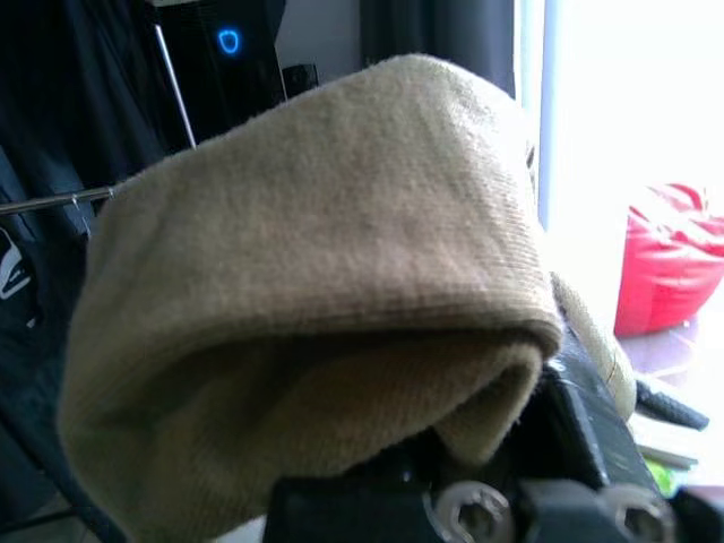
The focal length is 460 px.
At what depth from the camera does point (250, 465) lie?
0.063 metres

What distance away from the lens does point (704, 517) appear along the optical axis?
0.061m

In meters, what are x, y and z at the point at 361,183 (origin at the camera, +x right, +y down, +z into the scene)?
(0.000, -0.010, 0.058)

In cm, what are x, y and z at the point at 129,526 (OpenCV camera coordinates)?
(-3.4, 3.8, 6.7)

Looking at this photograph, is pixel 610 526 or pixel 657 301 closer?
pixel 610 526

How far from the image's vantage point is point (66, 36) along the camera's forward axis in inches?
29.25

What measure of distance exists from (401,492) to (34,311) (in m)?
0.956

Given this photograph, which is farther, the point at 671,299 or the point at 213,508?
the point at 671,299

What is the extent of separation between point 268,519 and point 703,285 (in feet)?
3.359

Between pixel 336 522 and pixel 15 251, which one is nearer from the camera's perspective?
pixel 336 522

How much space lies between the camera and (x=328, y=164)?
5.9cm

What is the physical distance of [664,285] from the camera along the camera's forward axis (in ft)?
2.846

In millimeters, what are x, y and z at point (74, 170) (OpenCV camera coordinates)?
(-479, -159, 757)

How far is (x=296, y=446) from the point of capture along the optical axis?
62mm

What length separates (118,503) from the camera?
0.222 ft

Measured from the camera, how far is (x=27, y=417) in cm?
76.8

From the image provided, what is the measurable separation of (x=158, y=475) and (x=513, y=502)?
0.051m

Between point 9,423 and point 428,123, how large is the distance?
927 millimetres

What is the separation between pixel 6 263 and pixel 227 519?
894 mm

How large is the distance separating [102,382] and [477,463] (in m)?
0.053

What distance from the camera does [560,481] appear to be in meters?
0.068
